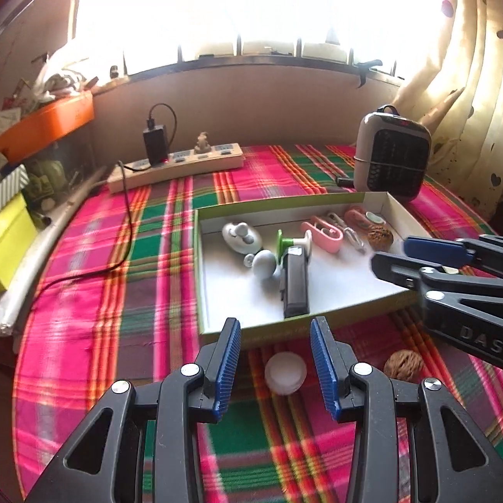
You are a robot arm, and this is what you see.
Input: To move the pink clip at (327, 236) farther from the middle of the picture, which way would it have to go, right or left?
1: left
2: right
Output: 2
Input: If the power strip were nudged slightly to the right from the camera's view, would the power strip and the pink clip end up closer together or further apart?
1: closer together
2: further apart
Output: 1
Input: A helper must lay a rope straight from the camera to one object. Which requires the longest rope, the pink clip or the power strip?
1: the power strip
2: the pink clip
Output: 1
